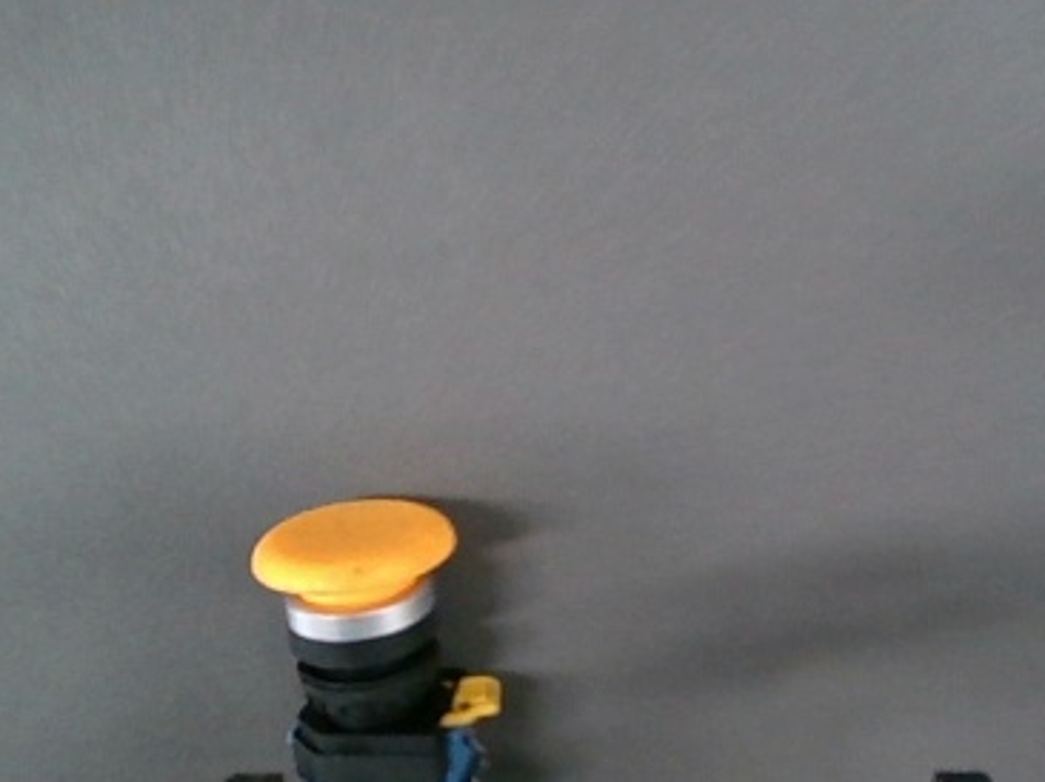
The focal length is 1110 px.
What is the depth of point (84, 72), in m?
0.218
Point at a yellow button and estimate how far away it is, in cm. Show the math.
Location: (358, 555)
Endpoints: (252, 556), (446, 556)
Size in the image = 446 − 252 = 194 px
Real size ≈ 3.7 cm
Distance = focal length × real size / size in the image = 1110 × 3.7 / 194 = 21.2 cm
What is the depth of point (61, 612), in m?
0.246
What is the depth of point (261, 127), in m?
0.219
